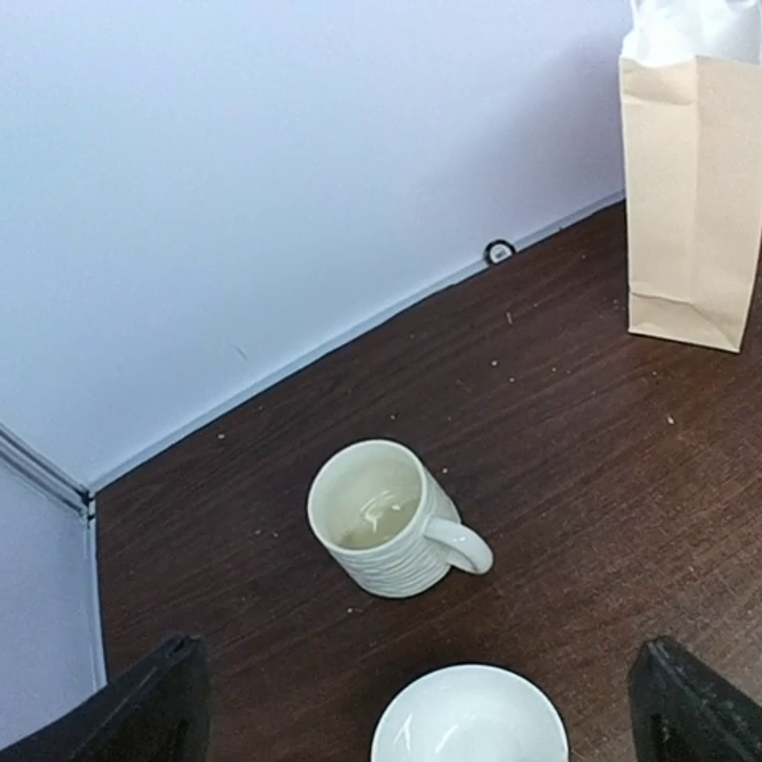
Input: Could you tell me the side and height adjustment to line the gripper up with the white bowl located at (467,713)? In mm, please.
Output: Right by 32 millimeters / down by 231 millimeters.
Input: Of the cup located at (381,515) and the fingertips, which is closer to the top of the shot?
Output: The cup located at (381,515).
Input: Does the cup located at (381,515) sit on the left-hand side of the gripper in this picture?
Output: Yes.
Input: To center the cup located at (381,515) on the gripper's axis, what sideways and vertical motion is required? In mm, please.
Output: Left by 32 millimeters / down by 181 millimeters.
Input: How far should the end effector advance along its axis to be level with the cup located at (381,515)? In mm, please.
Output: 291 millimeters.
